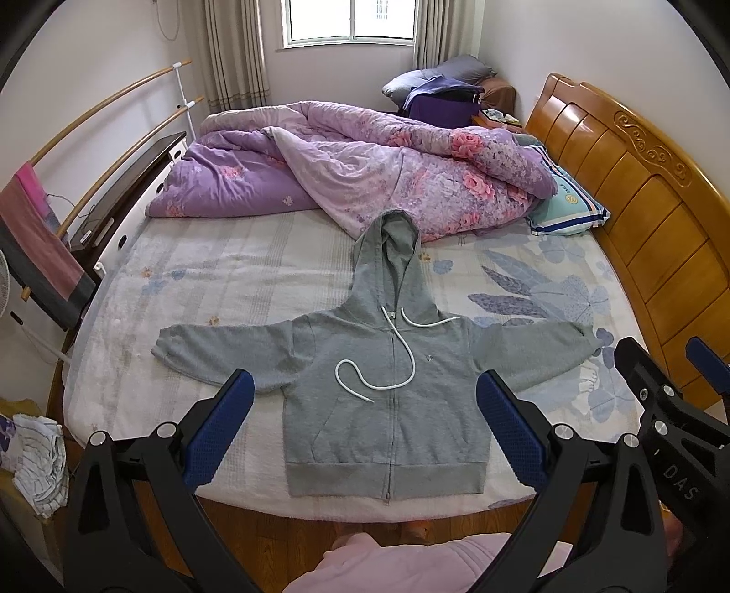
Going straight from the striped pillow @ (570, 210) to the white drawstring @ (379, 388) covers 100 cm.
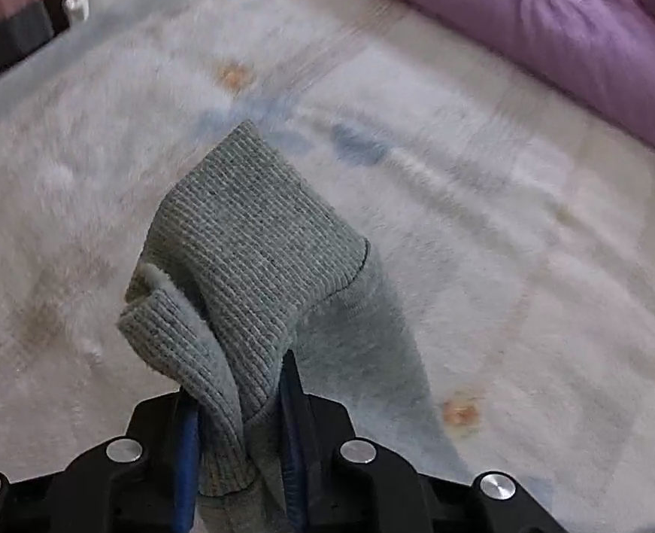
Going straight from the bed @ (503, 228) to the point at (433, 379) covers 15 cm.
